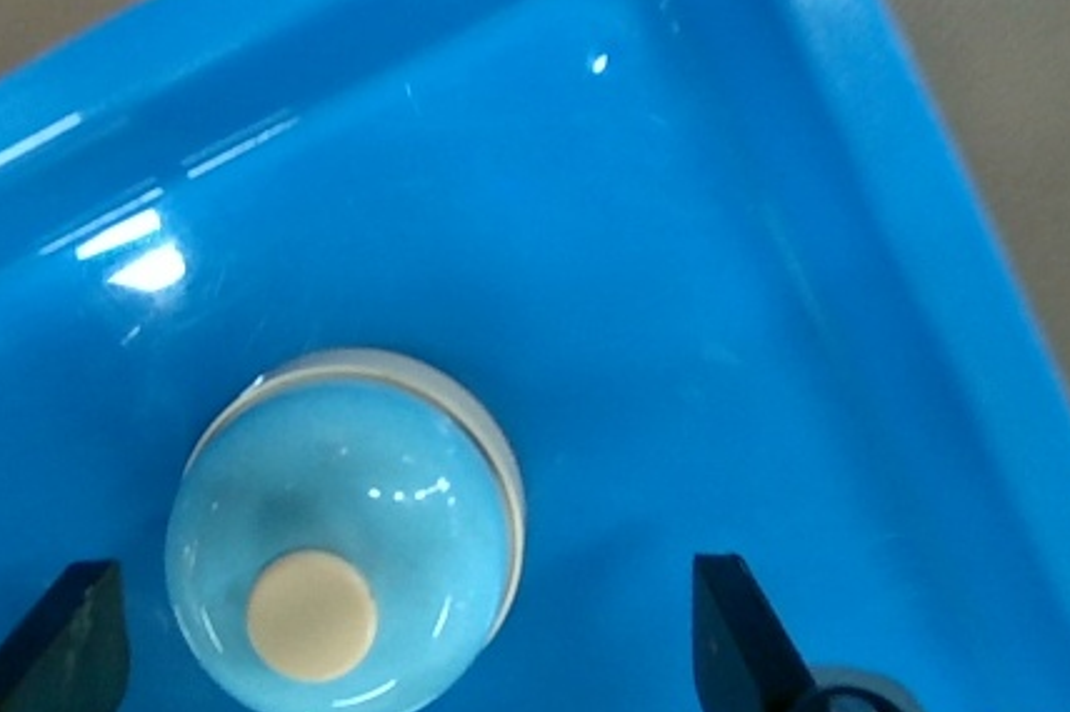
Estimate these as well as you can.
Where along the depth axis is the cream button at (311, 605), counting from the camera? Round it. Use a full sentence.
The camera sees the cream button at (311, 605) at a depth of 0.14m.

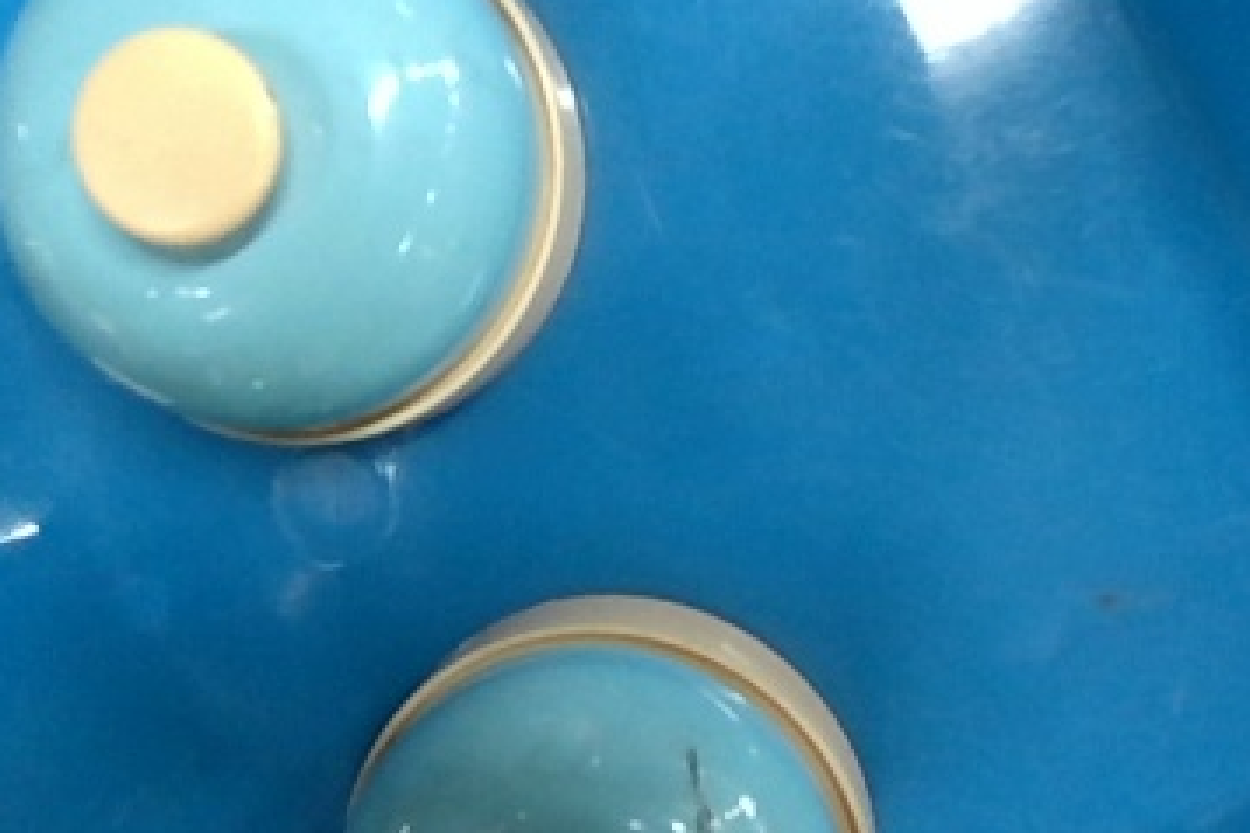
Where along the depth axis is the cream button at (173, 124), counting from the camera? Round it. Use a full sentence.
The camera sees the cream button at (173, 124) at a depth of 0.13m.

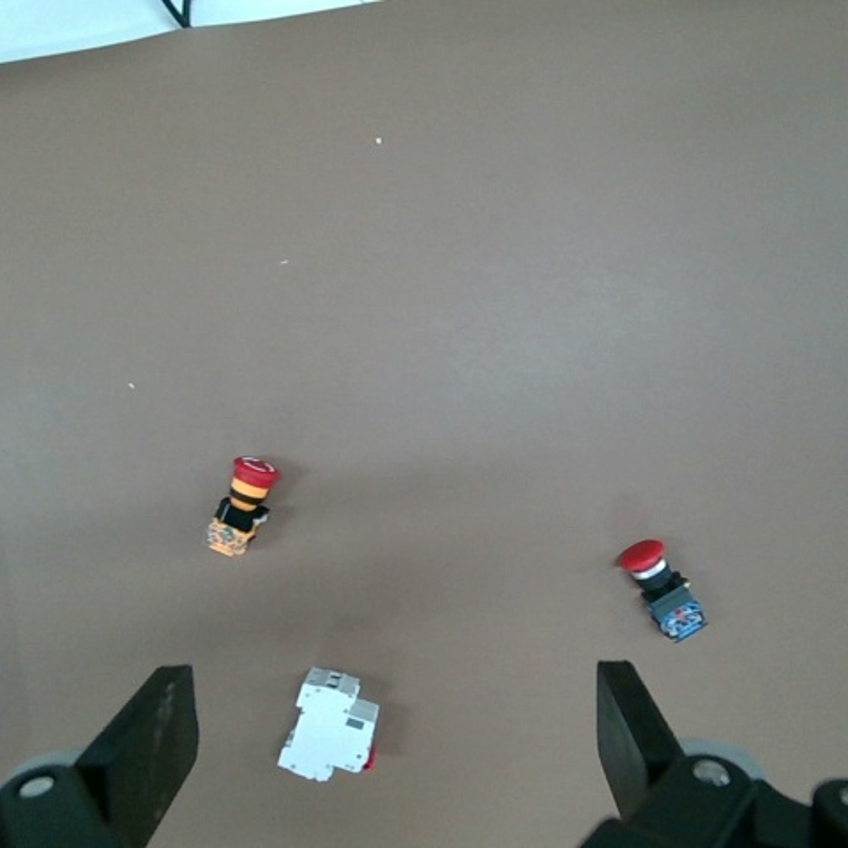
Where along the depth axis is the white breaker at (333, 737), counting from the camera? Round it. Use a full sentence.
The camera sees the white breaker at (333, 737) at a depth of 0.55m.

